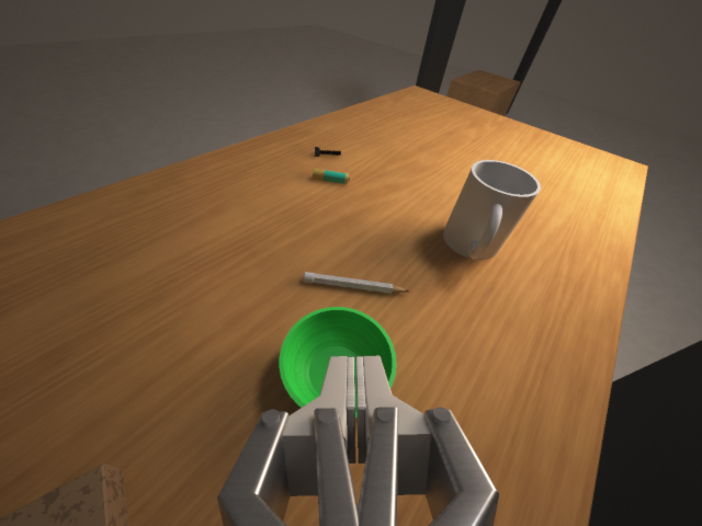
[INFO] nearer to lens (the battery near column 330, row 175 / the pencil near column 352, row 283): The pencil
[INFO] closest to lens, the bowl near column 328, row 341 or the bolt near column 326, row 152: The bowl
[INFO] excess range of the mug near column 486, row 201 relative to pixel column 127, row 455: 102mm
